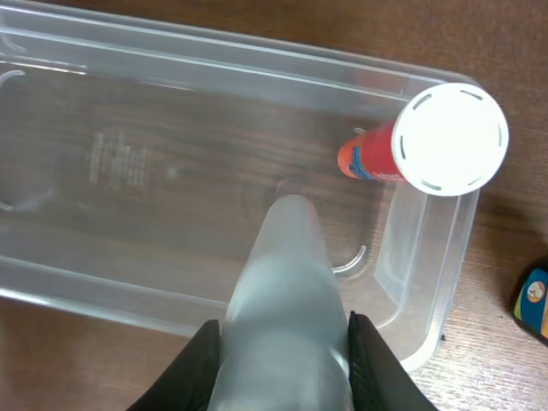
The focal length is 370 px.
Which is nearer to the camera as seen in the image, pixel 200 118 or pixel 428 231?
pixel 428 231

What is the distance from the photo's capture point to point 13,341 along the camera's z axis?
0.284 m

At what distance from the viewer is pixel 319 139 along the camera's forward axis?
254 millimetres

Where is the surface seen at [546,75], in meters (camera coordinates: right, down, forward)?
(0.177, -0.084, 0.242)

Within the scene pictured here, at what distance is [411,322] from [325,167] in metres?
0.118

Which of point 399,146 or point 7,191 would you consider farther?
point 7,191

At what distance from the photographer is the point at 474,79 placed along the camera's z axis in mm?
244

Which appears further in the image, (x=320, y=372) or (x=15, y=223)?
(x=15, y=223)

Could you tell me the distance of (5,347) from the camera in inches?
11.22

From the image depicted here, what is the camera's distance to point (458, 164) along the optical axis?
11.4cm

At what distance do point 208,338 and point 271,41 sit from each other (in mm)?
212

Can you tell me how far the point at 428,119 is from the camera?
113 millimetres

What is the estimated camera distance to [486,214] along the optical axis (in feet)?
0.831

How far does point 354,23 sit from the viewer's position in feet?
0.802

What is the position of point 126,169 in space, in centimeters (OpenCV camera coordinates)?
(-10.6, -2.6, 26.3)

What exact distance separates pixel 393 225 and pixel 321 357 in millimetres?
185

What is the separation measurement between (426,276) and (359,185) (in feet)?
0.312
